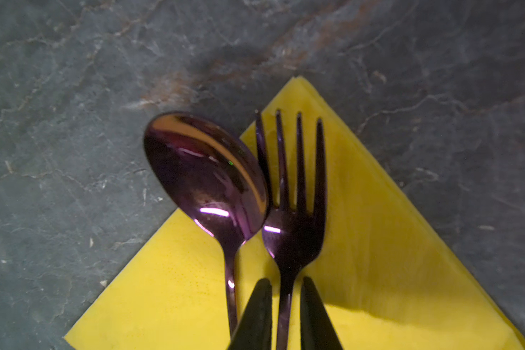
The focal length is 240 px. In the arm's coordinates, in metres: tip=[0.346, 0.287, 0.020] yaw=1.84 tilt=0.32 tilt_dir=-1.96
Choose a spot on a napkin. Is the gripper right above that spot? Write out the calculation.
Napkin: pixel (418, 323)
Spot straight below the gripper: (283, 294)
Offset right in the picture ≈ 0.051 m
Offset up in the picture ≈ -0.005 m
Picture right, in the arm's axes = (cos(yaw), sin(yaw)) = (cos(1.84), sin(1.84)) = (-0.266, 0.964)
Picture up, in the arm's axes = (-sin(yaw), cos(yaw)) = (-0.964, -0.266)
Move = offset right · picture right + offset up · picture up = 0.051 · (-0.266, 0.964) + (-0.005) · (-0.964, -0.266) = (-0.009, 0.050) m
New position = tip + move = (0.346, 0.287) + (-0.009, 0.050) = (0.337, 0.337) m
Length of the move = √((-0.009)² + 0.050²) = 0.051 m
Lined up (within 0.02 m)? 0.051 ≥ 0.02, so no
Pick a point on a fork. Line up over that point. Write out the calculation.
Fork: pixel (293, 232)
Spot straight below the gripper: (283, 294)
Offset right in the picture ≈ 0.004 m
Offset up in the picture ≈ 0.028 m
Picture right, in the arm's axes = (cos(yaw), sin(yaw)) = (cos(1.84), sin(1.84)) = (-0.266, 0.964)
Picture up, in the arm's axes = (-sin(yaw), cos(yaw)) = (-0.964, -0.266)
Move = offset right · picture right + offset up · picture up = 0.004 · (-0.266, 0.964) + 0.028 · (-0.964, -0.266) = (-0.028, -0.004) m
New position = tip + move = (0.346, 0.287) + (-0.028, -0.004) = (0.318, 0.283) m
Length of the move = √((-0.028)² + (-0.004)²) = 0.028 m
Already lined up (within 0.02 m)? 0.028 ≥ 0.02, so no
